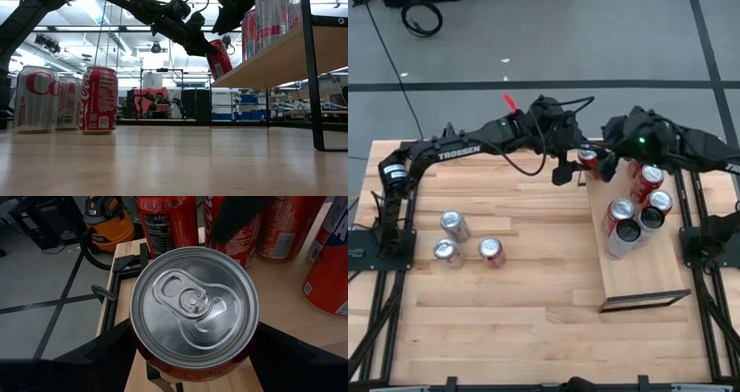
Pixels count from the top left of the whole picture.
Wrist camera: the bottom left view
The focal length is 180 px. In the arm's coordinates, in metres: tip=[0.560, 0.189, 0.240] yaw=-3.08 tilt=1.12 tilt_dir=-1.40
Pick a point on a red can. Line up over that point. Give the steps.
Red can: pixel (194, 307)
Where the gripper would land: (191, 326)
Error right in the picture ≈ 0.005 m
Error up in the picture ≈ -0.009 m, after correcting for the viewing angle (in raw pixels, the point is above the landing spot)
Picture right, in the arm's axes = (cos(yaw), sin(yaw)) = (cos(-3.08), sin(-3.08)) = (-0.998, -0.062)
Picture up, in the arm's axes = (-sin(yaw), cos(yaw)) = (0.062, -0.998)
Move = error right · picture right + error up · picture up = 0.005 · (-0.998, -0.062) + (-0.009) · (0.062, -0.998) = (-0.006, 0.009) m
Target = tip + move = (0.560, 0.189) + (-0.006, 0.009) = (0.554, 0.198) m
Length of the move = √((-0.006)² + 0.009²) = 0.011 m
Lined up to begin with (within 0.02 m)? 0.011 < 0.02, so yes
